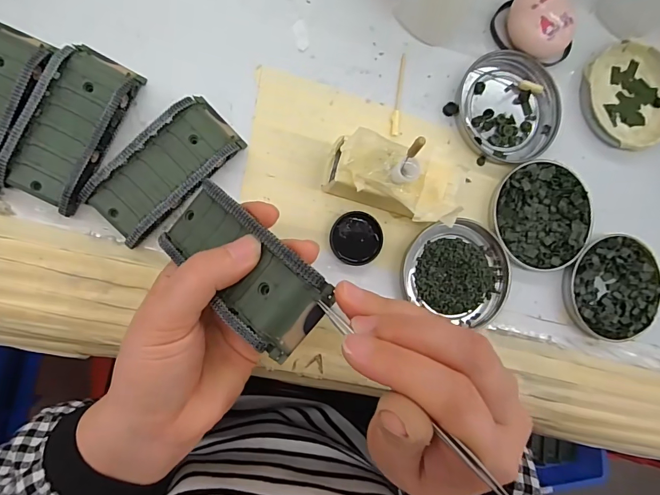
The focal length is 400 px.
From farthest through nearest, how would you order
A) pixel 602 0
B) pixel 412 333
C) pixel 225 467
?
pixel 602 0
pixel 225 467
pixel 412 333

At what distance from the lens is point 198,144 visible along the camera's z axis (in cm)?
25.0

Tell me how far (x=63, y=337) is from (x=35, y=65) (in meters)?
0.159

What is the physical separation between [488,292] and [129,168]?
0.848 feet

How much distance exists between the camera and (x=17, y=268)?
0.224 meters

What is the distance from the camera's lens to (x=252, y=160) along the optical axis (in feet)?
0.877

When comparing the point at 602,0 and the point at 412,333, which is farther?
the point at 602,0

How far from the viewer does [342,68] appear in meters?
0.287

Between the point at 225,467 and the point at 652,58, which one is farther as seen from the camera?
the point at 652,58

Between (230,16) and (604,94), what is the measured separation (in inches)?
11.23

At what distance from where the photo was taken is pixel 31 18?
244 mm

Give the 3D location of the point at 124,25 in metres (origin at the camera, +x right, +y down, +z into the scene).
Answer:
(-0.131, -0.140, 0.255)

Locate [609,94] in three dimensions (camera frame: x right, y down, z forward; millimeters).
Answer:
(215, -117, 333)

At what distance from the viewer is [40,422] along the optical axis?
220 mm

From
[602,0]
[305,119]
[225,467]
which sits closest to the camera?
[225,467]

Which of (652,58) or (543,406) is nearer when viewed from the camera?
(543,406)

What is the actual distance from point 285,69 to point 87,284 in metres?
0.189

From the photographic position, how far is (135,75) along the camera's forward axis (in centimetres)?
25.3

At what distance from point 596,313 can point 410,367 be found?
23.6 cm

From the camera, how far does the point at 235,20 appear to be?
0.274 m

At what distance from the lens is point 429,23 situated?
0.289 m

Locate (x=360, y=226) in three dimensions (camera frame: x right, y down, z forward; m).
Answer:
(0.020, -0.014, 0.280)

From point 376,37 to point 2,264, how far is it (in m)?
0.282
